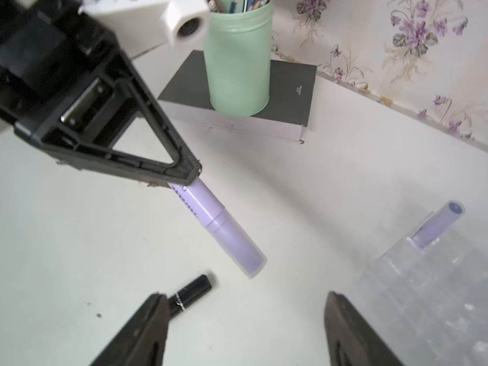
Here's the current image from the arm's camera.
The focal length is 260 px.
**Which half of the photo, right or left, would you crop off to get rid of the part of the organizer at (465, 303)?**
right

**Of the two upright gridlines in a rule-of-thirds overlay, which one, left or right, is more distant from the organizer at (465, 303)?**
left

